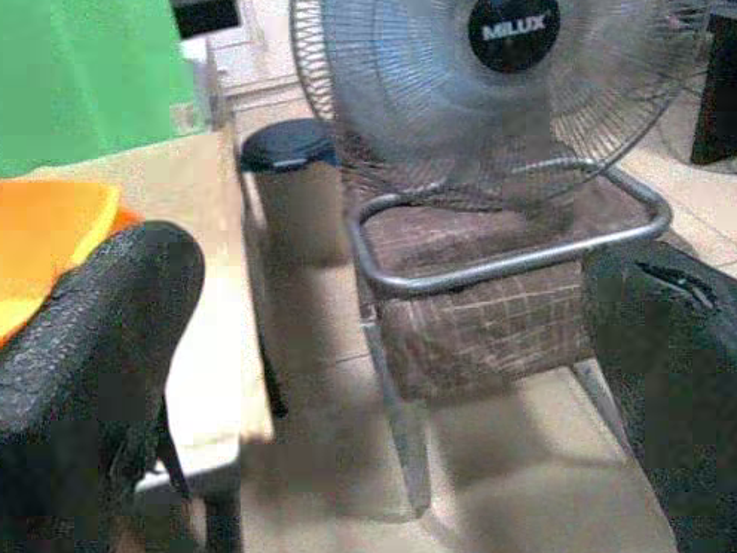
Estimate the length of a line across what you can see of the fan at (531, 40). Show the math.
True span ≈ 41.2 cm
Edge pixels: (293, 40), (702, 40)
Span in the image = 702 − 293 = 409 px
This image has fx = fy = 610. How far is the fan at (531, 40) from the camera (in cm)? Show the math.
Depth = focal length × true span ÷ span in the image = 610 × 41.2 ÷ 409 = 61.4 cm
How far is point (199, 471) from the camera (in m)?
0.245
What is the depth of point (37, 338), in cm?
6.5
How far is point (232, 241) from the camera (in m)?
0.383
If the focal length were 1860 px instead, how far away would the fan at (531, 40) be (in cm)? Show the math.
Depth = focal length × true span ÷ span in the image = 1860 × 41.2 ÷ 409 = 187.4 cm
